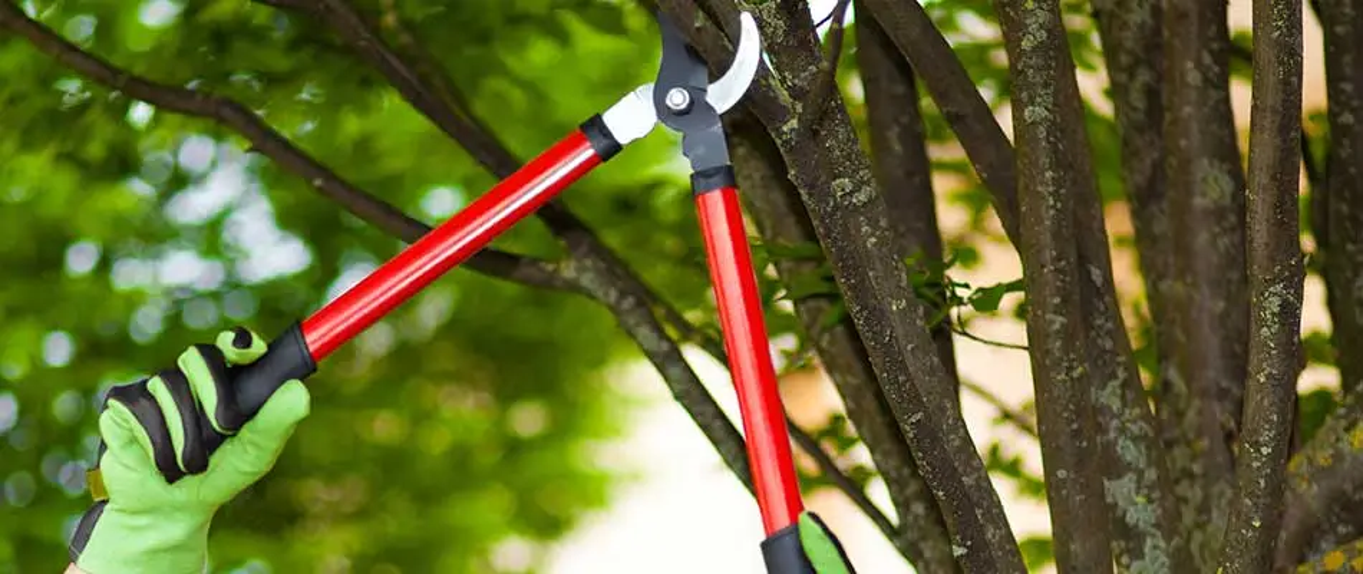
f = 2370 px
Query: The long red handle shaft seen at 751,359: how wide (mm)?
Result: Best guess: 31 millimeters.
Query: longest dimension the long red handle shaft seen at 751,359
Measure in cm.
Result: Around 26.2 centimeters, longest side.
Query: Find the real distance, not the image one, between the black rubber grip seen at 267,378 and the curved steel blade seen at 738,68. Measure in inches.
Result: I get 19.4 inches.
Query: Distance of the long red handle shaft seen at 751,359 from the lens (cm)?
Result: Its depth is about 181.5 centimeters.
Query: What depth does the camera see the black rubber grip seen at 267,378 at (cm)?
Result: It's about 195.3 centimeters away.
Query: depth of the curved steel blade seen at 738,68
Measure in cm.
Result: It's 175.1 centimeters away.
